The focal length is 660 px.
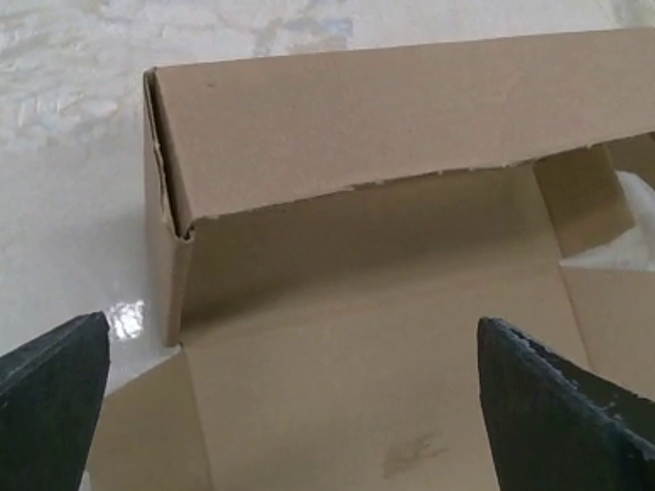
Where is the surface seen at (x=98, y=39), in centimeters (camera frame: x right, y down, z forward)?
(-9.3, -8.4, 26.4)

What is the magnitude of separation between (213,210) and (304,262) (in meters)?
0.111

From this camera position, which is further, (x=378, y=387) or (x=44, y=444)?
(x=378, y=387)

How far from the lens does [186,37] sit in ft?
0.903

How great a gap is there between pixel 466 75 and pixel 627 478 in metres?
0.142

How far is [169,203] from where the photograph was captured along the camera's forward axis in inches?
6.42

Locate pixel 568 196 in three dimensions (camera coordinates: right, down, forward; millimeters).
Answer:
(108, -22, 294)

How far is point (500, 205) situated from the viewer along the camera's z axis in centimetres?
29.8

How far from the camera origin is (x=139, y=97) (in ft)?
0.863

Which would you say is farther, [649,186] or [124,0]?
[649,186]

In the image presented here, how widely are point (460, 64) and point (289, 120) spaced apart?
59 millimetres

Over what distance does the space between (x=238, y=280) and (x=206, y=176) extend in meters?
0.100

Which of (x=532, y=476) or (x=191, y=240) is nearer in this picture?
(x=532, y=476)

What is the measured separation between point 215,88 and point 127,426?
0.375 feet

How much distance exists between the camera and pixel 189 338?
24.3 centimetres

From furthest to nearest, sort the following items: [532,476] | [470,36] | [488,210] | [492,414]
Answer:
[470,36] → [488,210] → [492,414] → [532,476]

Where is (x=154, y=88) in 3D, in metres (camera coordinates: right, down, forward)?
(-0.046, -0.041, 0.172)

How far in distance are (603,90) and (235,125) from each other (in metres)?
0.116

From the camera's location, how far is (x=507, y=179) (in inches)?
11.88

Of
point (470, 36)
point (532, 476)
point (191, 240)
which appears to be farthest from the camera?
point (470, 36)

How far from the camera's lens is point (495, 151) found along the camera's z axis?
182 mm

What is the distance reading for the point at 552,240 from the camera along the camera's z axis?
11.87 inches

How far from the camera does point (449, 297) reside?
279mm
